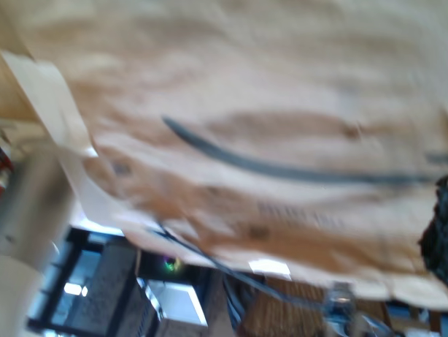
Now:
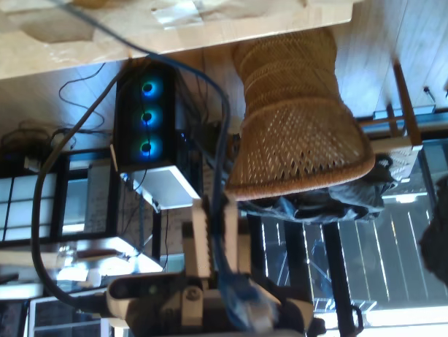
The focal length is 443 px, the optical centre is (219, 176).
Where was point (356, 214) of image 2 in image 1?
out of view
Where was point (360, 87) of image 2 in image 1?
hidden
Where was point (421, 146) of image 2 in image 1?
[437, 335]
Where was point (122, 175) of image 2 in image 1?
[139, 279]
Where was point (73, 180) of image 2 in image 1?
[87, 251]
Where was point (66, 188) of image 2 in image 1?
[77, 259]
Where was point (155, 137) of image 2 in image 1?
hidden
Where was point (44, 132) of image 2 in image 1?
hidden
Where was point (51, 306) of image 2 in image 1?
out of view
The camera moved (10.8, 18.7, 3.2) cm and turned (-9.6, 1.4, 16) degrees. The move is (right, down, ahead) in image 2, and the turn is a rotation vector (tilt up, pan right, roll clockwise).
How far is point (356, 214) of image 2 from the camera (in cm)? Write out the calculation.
In image 1: out of view, so can't triangulate
Depth by eye ≈ 186.9 cm
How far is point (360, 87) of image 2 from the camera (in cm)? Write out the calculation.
In image 1: hidden, so can't triangulate
Depth by eye ≈ 205.1 cm
